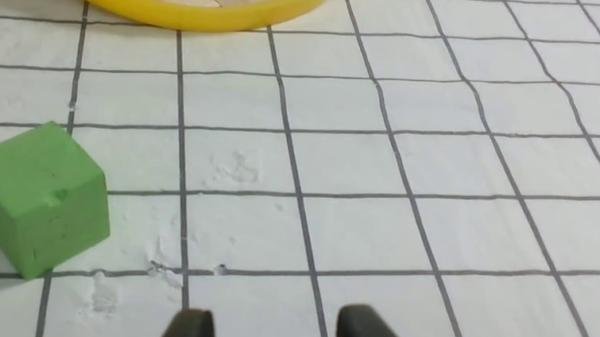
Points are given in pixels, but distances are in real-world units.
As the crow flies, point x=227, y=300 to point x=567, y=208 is 6.0 inches.
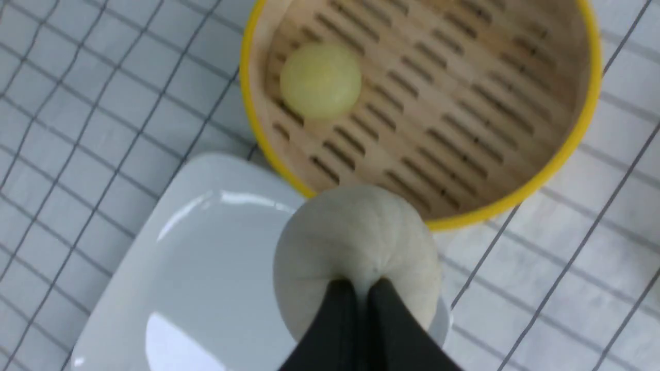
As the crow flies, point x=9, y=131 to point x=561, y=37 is 18.3 inches.
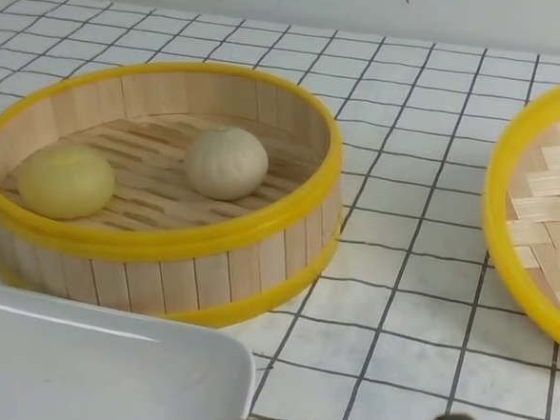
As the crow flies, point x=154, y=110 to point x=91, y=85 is 1.9 inches.
